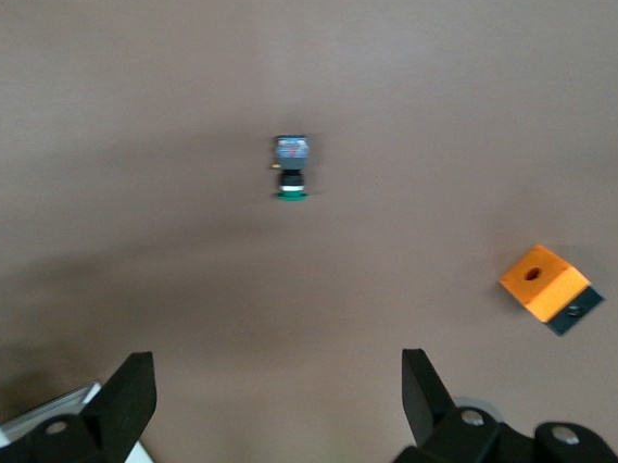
> am i left of the orange block at (550,287)
yes
